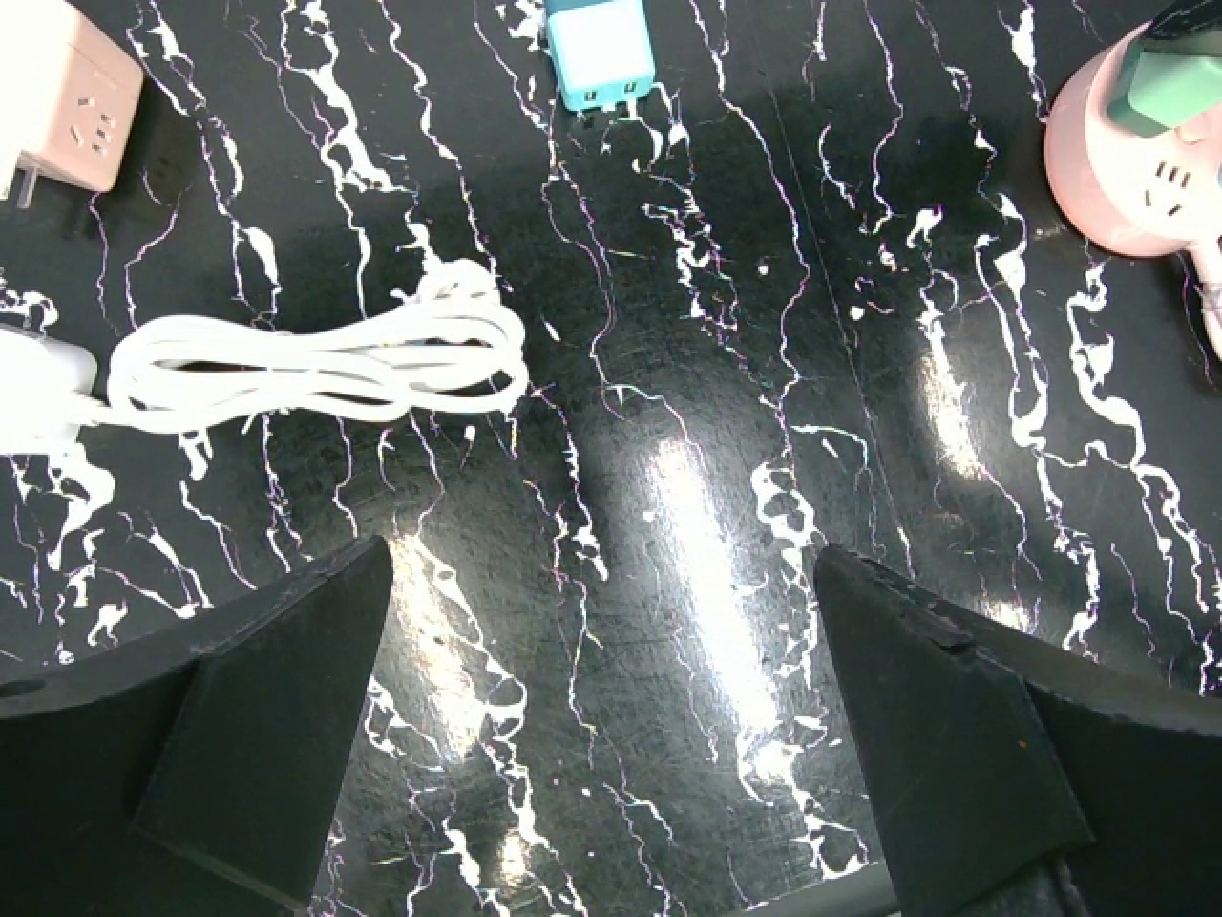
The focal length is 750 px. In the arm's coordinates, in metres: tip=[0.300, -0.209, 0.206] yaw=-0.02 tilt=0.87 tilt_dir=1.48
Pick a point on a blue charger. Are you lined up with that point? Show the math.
Blue charger: pixel (600, 42)
Where the gripper would land, going straight down: (573, 508)
Error right in the image ≈ 0.008 m
Error up in the image ≈ 0.198 m
Image right, in the arm's axes = (cos(yaw), sin(yaw)) = (cos(-0.02), sin(-0.02)) = (1.000, -0.020)
Image up, in the arm's axes = (-sin(yaw), cos(yaw)) = (0.020, 1.000)
Move = error right × image right + error up × image up = 0.008 × (1.000, -0.020) + 0.198 × (0.020, 1.000) = (0.012, 0.198) m
Target = tip + move = (0.300, -0.209) + (0.012, 0.198) = (0.312, -0.011) m
Length of the move = √(0.012² + 0.198²) = 0.198 m
Lined up (within 0.02 m)? 0.198 ≥ 0.02, so no
